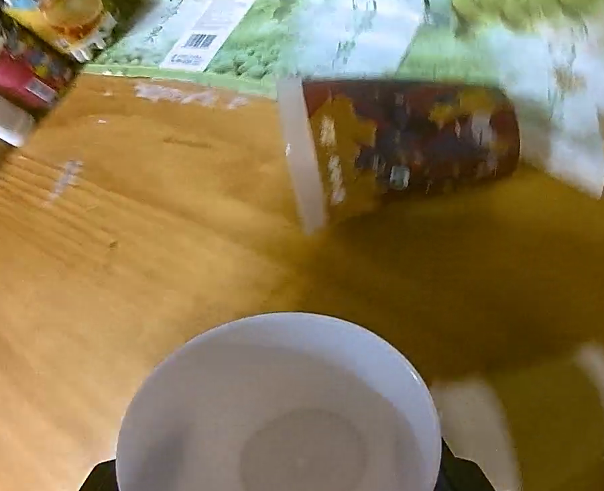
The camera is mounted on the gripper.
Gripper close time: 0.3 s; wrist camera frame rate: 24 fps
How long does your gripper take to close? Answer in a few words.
0.3 seconds
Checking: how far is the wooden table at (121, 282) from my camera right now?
The estimated depth of the wooden table at (121, 282) from the camera is 28.0 centimetres.
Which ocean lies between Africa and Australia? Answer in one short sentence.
The Indian Ocean lies between Africa and Australia.
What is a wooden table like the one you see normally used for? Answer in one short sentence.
It is used for putting things on, such as meals or work items.
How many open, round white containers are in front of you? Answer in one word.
One
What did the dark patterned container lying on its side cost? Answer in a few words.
I can't tell its price.
